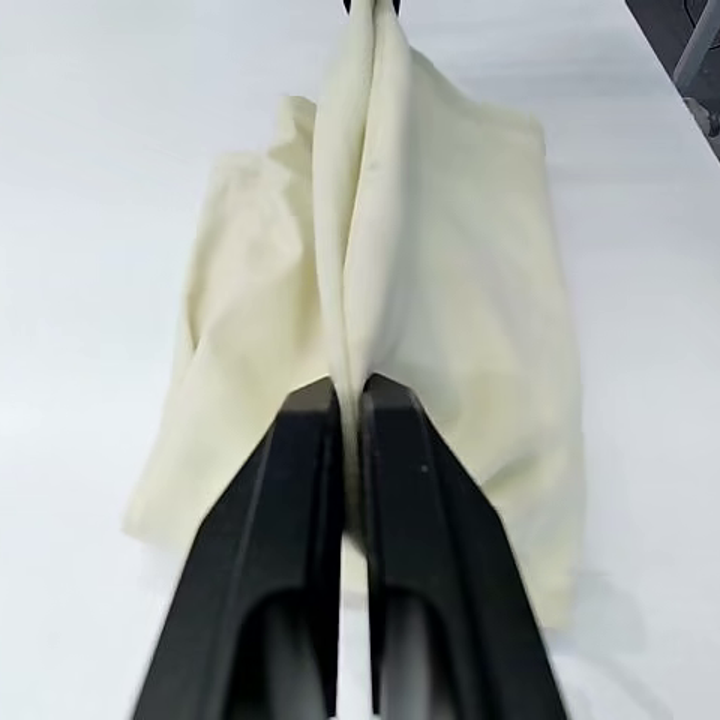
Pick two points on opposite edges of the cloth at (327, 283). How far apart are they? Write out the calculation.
True span ≈ 18.6 cm
Edge pixels: (195, 255), (572, 336)
Span in pixels = √((572 − 195)² + (336 − 255)²) = 386 px
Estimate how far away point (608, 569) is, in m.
0.153
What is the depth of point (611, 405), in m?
0.185
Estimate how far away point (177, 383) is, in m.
0.200
